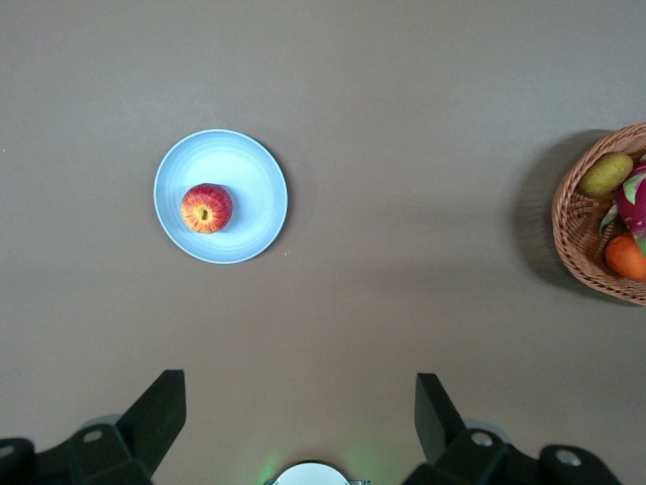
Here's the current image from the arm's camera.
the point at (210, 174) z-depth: 59 centimeters.
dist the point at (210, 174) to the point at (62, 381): 45 centimeters.
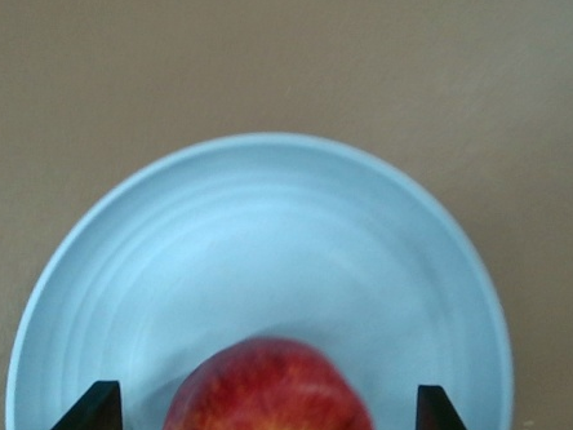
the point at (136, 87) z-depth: 23 centimeters.
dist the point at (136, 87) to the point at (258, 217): 8 centimeters.
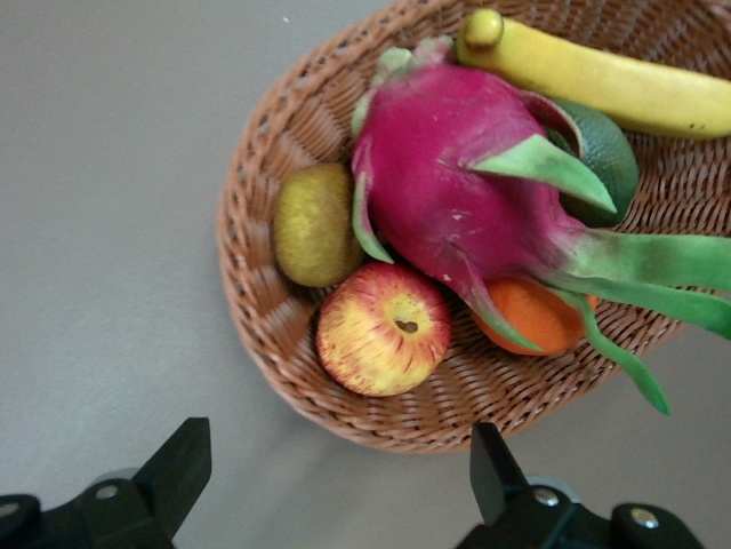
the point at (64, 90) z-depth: 27 centimeters.
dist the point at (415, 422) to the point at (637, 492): 22 centimeters.
